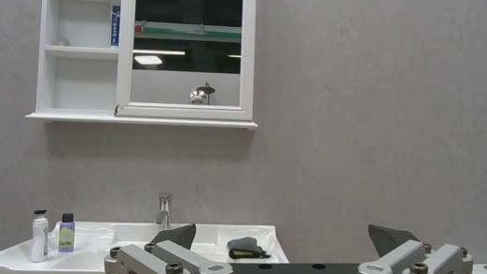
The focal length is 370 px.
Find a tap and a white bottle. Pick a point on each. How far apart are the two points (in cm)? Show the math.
Tap: at (164, 198), depth: about 126.8 cm
White bottle: at (40, 222), depth: about 103.5 cm
Gap across the image: about 29.6 cm
Depth gap = 126.8 - 103.5 = 23.3 cm
Total distance = sqrt(gap across the image^2 + depth gap^2) = sqrt(29.6^2 + 23.3^2) = 37.7 cm
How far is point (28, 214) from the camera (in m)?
1.310
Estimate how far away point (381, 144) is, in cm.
141.4
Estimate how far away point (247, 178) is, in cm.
137.6
